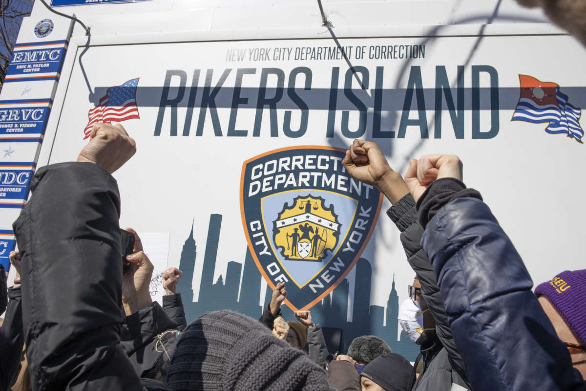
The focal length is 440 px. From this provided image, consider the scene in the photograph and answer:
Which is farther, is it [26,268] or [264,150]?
[264,150]

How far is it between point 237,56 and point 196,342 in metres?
3.60

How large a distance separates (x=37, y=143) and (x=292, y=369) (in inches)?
171

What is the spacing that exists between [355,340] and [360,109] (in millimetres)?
1825

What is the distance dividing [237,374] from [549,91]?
358 cm

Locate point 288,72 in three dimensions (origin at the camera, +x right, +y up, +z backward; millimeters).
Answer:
(-37, 1084, -3891)

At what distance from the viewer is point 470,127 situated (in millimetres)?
3447

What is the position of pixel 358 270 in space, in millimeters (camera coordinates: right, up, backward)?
(486, -551, -3262)

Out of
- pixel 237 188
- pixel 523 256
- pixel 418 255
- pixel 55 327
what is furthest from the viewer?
pixel 237 188

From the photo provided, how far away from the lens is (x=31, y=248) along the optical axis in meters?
0.87

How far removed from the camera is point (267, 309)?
2.97 m

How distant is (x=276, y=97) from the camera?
385 cm

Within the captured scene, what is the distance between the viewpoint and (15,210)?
13.4 feet

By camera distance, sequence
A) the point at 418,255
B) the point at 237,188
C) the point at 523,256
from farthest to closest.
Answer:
the point at 237,188, the point at 523,256, the point at 418,255

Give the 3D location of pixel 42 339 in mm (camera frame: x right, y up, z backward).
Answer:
(-446, -256, -786)

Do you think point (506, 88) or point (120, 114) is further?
point (120, 114)

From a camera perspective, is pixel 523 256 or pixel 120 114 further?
pixel 120 114

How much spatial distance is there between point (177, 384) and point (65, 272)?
29 cm

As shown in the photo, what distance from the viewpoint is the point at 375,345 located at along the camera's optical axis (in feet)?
9.61

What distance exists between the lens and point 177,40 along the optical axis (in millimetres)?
4258

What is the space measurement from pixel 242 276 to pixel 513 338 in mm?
2751

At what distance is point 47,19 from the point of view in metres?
4.75

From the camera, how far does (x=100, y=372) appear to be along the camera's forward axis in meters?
0.79
